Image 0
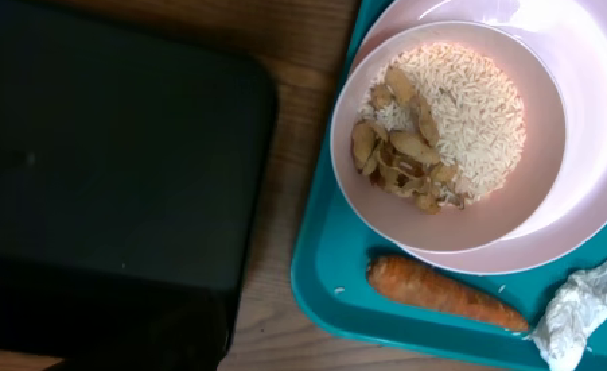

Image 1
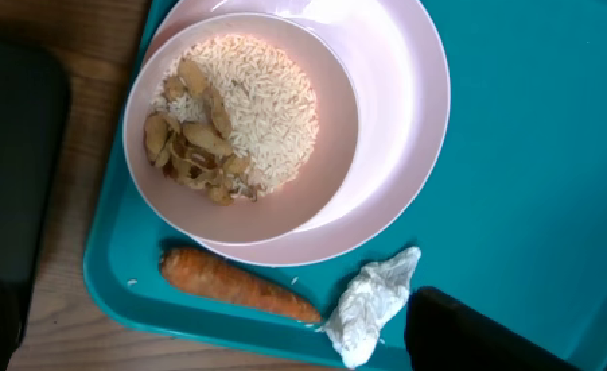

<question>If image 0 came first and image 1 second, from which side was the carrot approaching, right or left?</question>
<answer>right</answer>
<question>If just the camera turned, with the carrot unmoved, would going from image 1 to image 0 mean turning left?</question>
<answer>yes</answer>
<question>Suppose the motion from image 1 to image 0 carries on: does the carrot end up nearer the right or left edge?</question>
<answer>right</answer>
